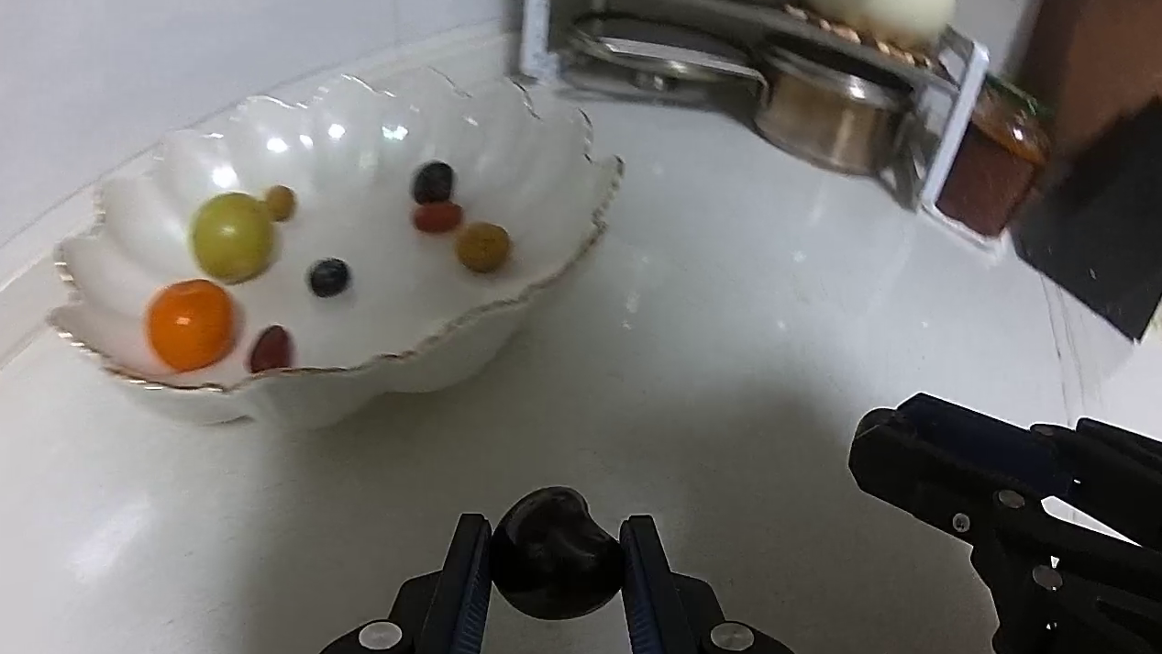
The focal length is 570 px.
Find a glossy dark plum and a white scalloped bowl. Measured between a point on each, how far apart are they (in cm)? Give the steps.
Glossy dark plum: pixel (553, 561), depth ≈ 11.0 cm
White scalloped bowl: pixel (553, 168), depth ≈ 28.8 cm
Difference across the image ≈ 15.3 cm
Depth difference = 28.8 - 11.0 = 17.8 cm
Distance = √(difference across the image² + depth difference²) = √(15.3² + 17.8²) = 23.5 cm
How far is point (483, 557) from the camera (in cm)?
10.8
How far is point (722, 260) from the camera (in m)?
0.324
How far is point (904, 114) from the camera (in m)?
0.395
